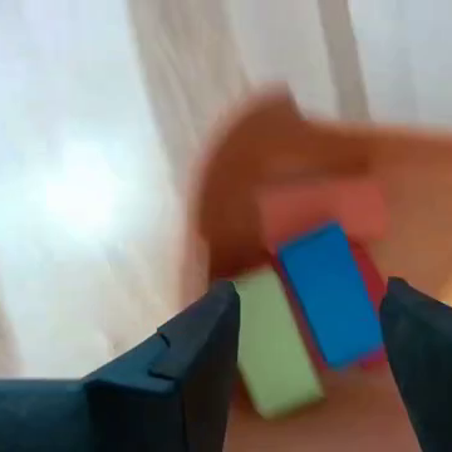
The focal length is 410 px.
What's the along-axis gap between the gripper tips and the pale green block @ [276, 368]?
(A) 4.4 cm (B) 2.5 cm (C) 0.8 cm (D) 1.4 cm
(A)
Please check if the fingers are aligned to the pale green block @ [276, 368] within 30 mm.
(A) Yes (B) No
(B)
